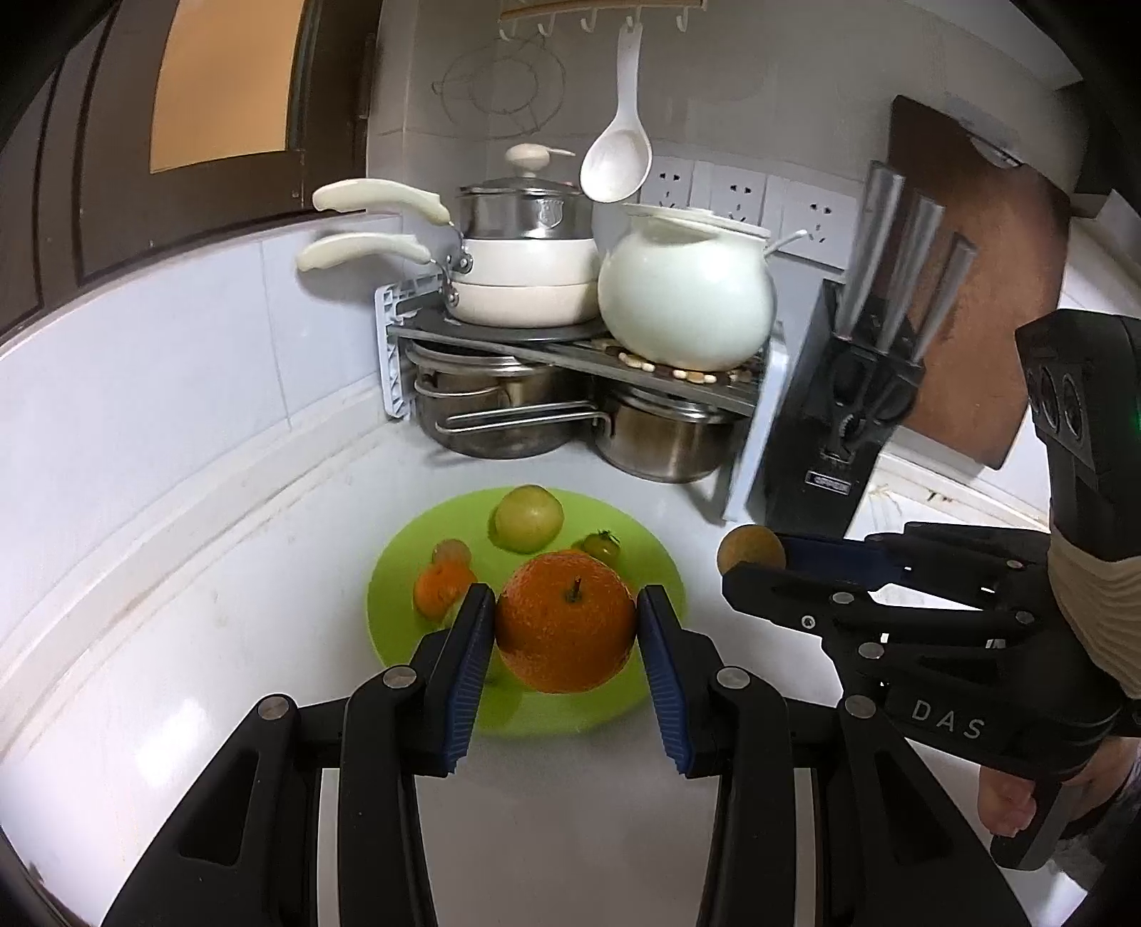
**Question:** Looking at the small fruit at (528, 516), how wide is it?
**Answer:** Edge to edge, the small fruit at (528, 516) spans 0.048 m.

